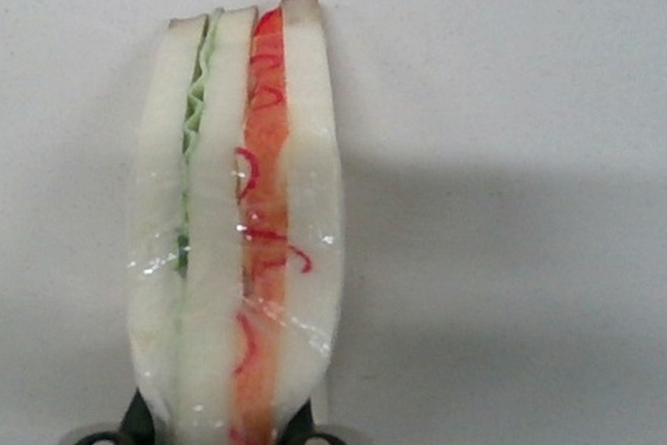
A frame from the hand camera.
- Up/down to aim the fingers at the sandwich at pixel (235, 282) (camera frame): Up
